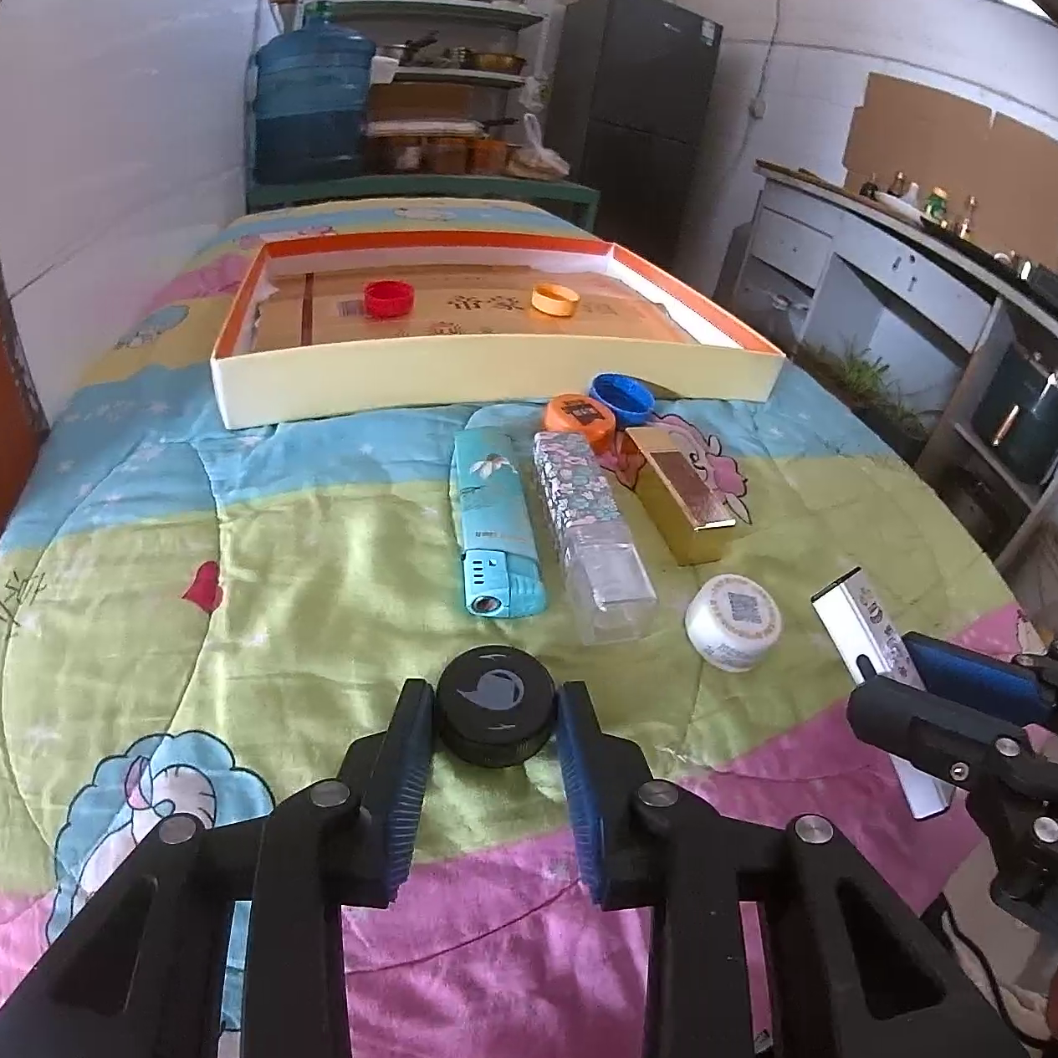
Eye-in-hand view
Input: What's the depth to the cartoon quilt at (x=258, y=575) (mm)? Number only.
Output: 147
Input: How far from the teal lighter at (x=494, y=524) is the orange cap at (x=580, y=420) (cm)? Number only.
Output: 7.3
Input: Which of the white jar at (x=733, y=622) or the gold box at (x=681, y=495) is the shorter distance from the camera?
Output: white jar
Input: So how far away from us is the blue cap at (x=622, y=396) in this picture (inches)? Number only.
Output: 9.3
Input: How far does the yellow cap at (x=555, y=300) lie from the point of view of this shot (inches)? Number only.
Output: 11.5
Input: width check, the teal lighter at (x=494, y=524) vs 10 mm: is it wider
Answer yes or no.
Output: Yes
